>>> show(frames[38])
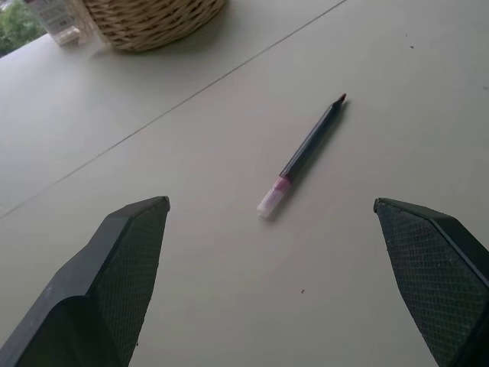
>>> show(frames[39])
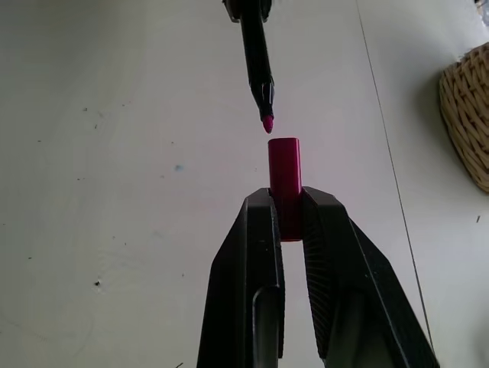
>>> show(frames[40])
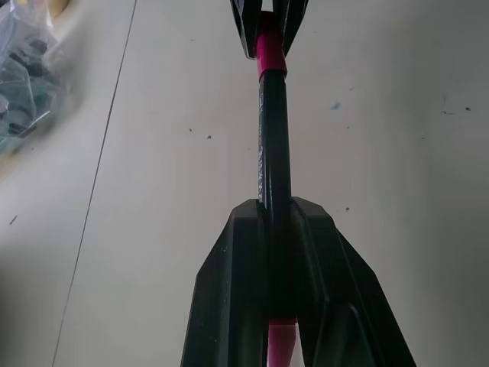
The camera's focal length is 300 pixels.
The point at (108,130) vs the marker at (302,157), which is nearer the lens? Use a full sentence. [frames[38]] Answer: Of the two, the point at (108,130) and the marker at (302,157), the one nearest the camera is the marker at (302,157).
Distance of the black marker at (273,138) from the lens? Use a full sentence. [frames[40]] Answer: The z-distance from the camera to the black marker at (273,138) is 96 millimeters.
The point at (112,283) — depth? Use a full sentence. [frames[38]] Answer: The z-distance from the camera to the point at (112,283) is 62 millimeters.
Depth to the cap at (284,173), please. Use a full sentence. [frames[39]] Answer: The scene depth at the cap at (284,173) is 98 millimeters.
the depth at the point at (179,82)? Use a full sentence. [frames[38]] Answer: Judging by eye, the point at (179,82) is 341 millimeters from the camera.
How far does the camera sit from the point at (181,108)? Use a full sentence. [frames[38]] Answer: Judging by eye, the point at (181,108) is 313 millimeters from the camera.
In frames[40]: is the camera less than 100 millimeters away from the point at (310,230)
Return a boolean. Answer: True
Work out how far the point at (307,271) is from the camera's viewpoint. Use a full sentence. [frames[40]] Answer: From the lens, the point at (307,271) is about 66 millimeters away.
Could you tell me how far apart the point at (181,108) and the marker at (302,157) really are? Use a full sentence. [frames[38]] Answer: distance from the point at (181,108) to the marker at (302,157) is roughly 146 millimeters
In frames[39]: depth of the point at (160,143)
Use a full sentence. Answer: The point at (160,143) sits 176 millimeters from the camera.
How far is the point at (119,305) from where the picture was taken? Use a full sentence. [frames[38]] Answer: The z-distance from the camera to the point at (119,305) is 65 millimeters.
